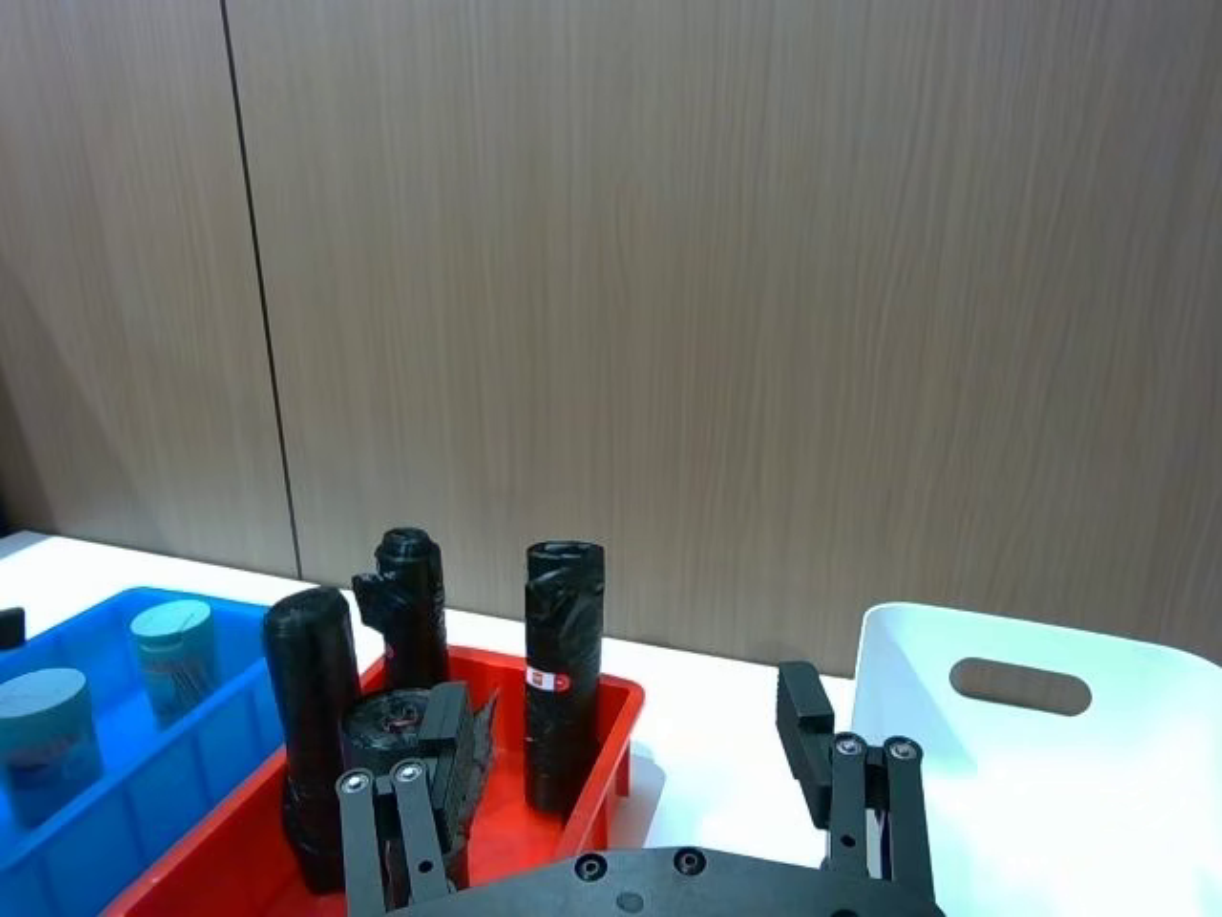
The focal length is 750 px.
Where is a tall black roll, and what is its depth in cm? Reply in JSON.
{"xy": [566, 574], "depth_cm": 41.7}
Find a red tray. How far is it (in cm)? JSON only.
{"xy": [231, 868], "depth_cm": 36.4}
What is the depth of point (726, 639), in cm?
62.1
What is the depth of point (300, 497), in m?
0.710
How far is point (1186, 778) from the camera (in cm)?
42.0
